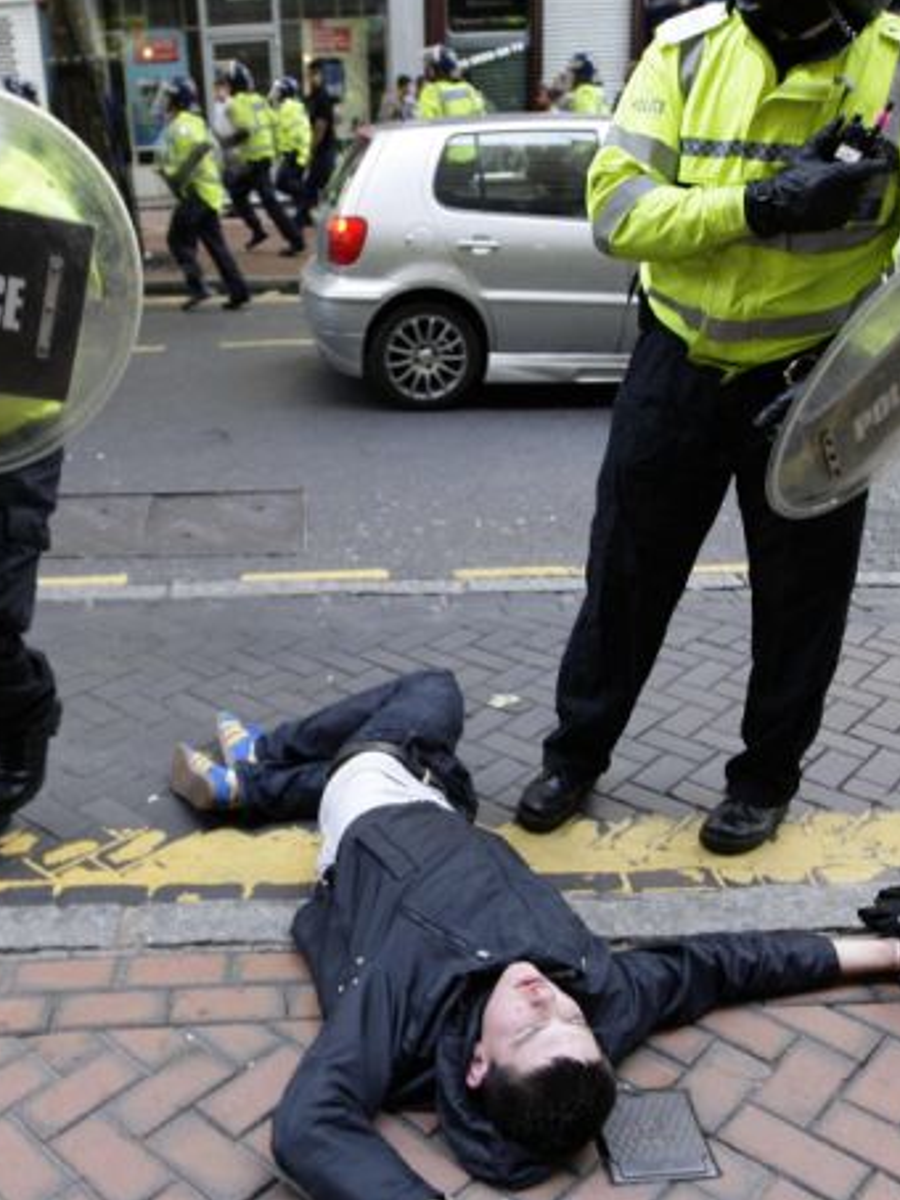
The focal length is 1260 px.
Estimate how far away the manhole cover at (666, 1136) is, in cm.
248.2
